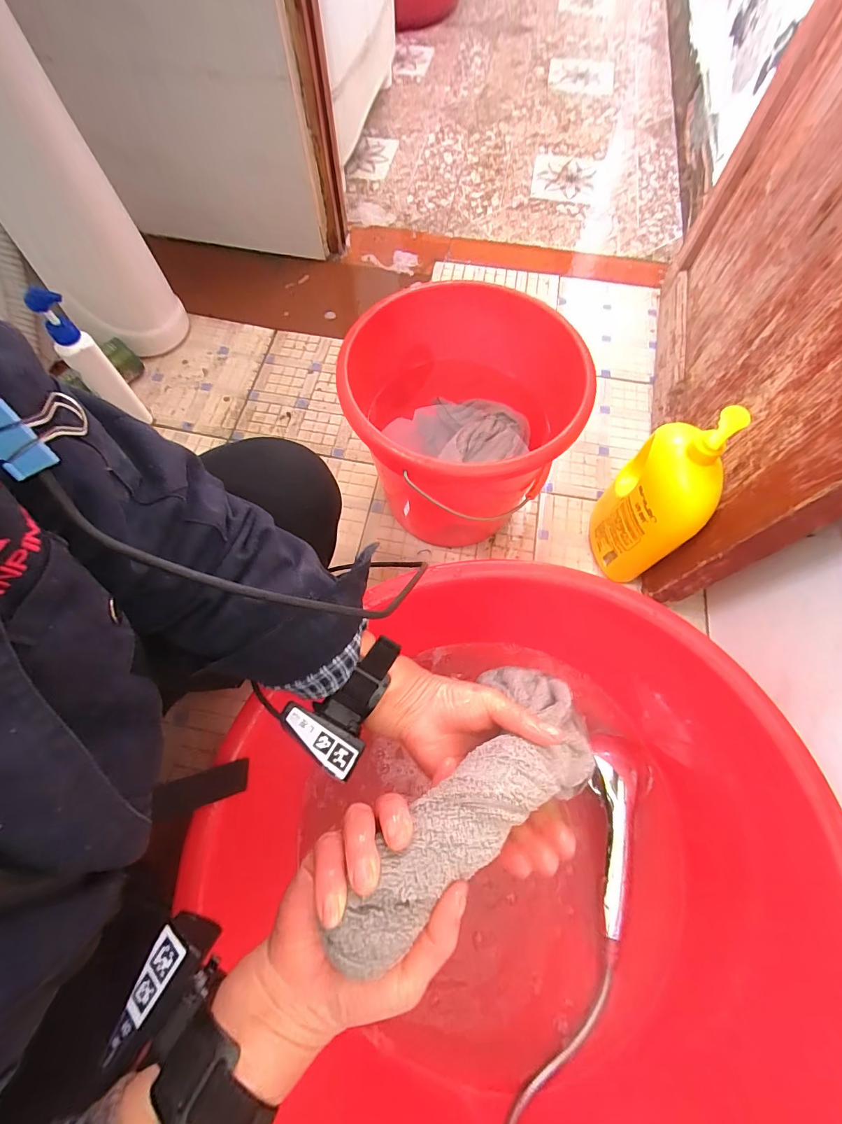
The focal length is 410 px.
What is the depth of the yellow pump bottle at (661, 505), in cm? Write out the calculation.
Edge pixels: (743, 406), (601, 574)
Real size ≈ 29.5 cm
Size in pixels = √((743 − 601)² + (574 − 406)²) = 220 px
Distance = focal length × real size / size in pixels = 410 × 29.5 / 220 = 55.0 cm
